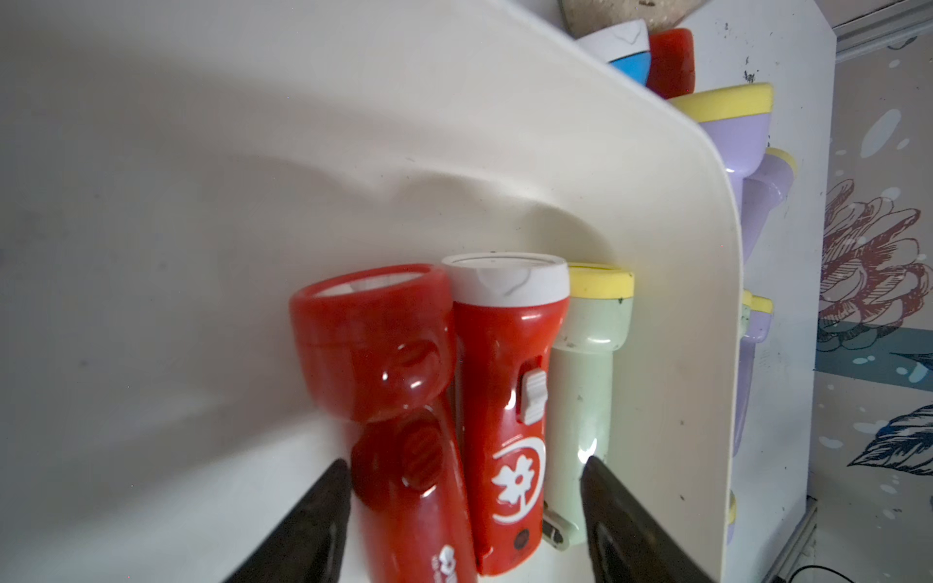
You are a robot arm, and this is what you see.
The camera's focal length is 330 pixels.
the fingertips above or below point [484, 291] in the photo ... Below
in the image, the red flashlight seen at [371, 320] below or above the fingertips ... Above
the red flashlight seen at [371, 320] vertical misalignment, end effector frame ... Up by 45mm
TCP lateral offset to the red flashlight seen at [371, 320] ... Left by 23mm
